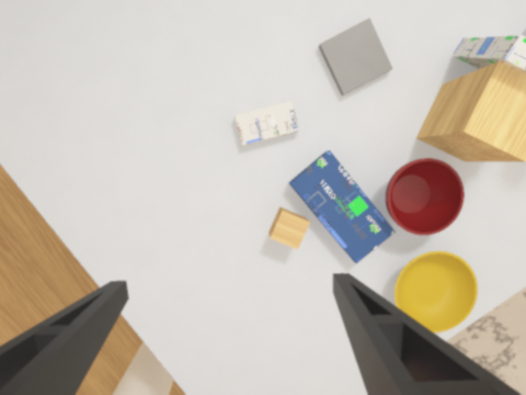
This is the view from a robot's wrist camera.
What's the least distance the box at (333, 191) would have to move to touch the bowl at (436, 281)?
3.5 cm
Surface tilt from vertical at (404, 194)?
90 deg
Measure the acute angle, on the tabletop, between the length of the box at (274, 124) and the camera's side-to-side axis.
15 deg
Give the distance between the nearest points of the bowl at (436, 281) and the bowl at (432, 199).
2.5 cm
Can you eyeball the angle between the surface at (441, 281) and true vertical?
89 deg
